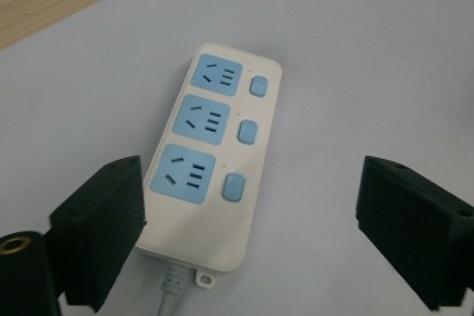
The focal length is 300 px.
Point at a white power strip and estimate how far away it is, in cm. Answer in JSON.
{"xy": [211, 159], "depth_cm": 19.3}
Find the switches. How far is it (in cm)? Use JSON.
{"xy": [247, 132], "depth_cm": 20.4}
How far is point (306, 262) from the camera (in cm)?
20.2
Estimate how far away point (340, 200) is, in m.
0.226
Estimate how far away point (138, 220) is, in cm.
9.3
